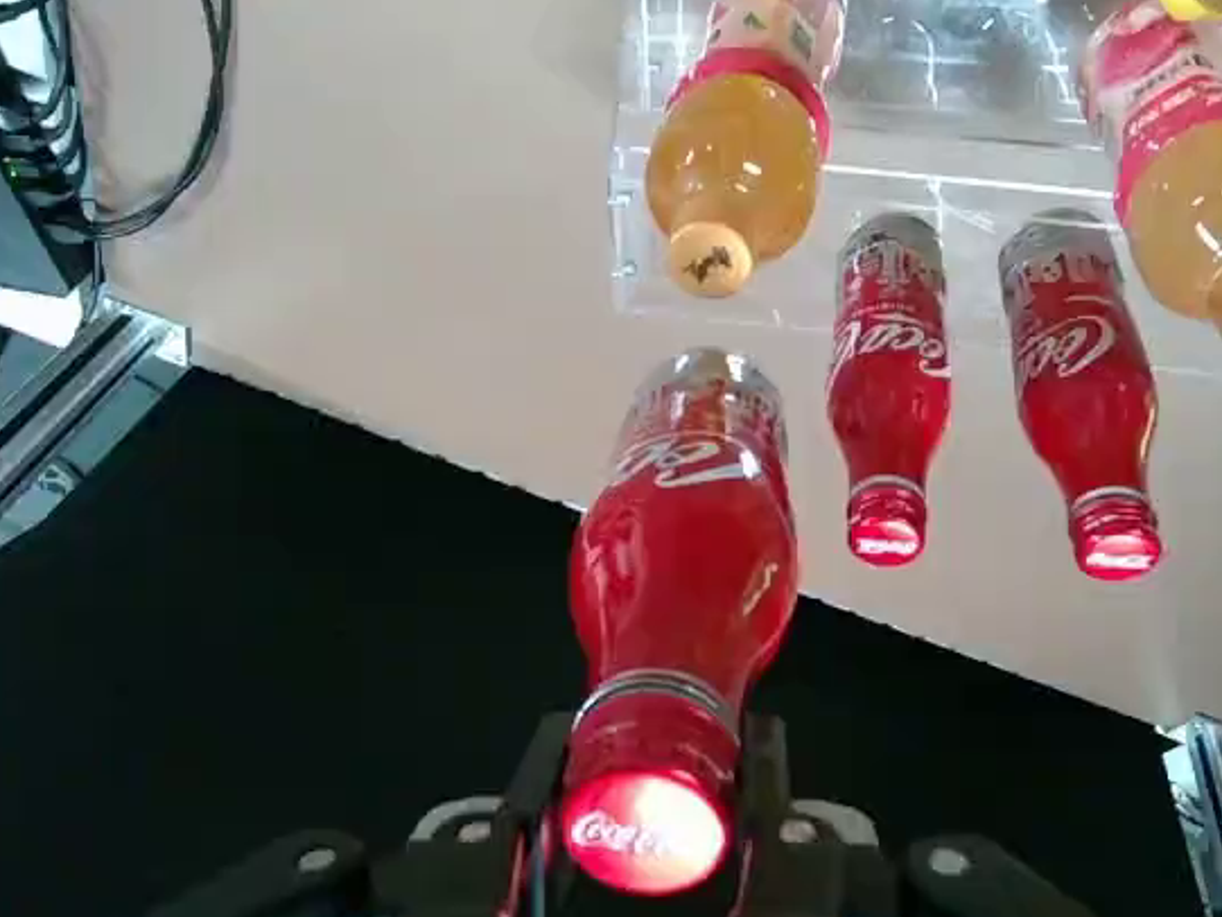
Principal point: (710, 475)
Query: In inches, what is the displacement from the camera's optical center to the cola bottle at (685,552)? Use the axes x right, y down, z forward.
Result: (-0.2, 0.6, 6.5)
